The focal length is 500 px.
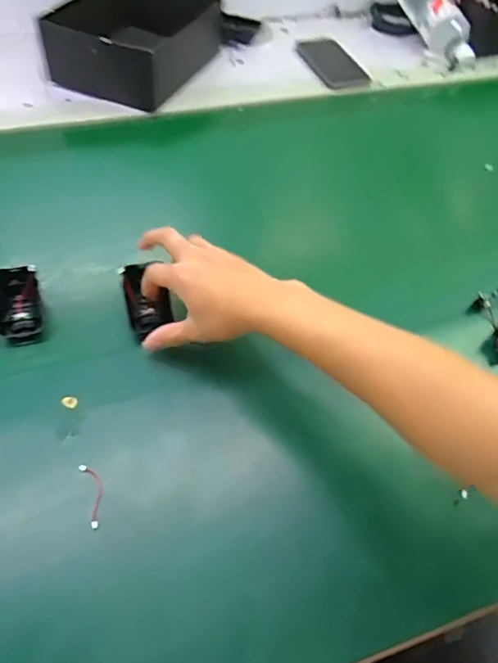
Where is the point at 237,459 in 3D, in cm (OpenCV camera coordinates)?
(-1.1, 11.4, 44.5)

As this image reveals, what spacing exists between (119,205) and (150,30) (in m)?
0.288

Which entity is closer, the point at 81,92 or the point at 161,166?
the point at 81,92

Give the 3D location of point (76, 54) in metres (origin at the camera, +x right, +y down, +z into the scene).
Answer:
(-0.240, -0.386, 0.695)

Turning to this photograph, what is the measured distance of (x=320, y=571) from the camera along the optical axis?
16.33 inches

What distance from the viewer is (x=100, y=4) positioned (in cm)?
79.3

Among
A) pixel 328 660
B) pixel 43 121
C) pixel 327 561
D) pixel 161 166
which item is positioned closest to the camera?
pixel 328 660

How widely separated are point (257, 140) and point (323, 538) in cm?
62.5

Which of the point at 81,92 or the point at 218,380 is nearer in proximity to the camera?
the point at 218,380

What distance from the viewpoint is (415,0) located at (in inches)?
36.16

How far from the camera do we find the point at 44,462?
41.8 cm

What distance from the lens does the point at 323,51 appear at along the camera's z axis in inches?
33.82

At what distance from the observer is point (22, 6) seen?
114.4cm

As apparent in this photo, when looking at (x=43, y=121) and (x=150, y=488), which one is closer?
(x=150, y=488)

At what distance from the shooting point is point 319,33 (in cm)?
98.8

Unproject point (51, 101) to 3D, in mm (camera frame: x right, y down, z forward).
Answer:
(-284, -331, 716)

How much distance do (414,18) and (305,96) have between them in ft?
1.091

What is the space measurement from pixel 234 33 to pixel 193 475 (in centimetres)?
76.9

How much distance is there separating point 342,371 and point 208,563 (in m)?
0.193

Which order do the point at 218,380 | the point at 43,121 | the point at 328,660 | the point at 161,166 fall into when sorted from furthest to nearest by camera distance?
1. the point at 161,166
2. the point at 43,121
3. the point at 218,380
4. the point at 328,660

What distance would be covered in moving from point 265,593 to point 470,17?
96.0 centimetres

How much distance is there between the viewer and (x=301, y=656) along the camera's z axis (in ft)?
1.253

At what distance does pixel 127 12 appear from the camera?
0.806 metres
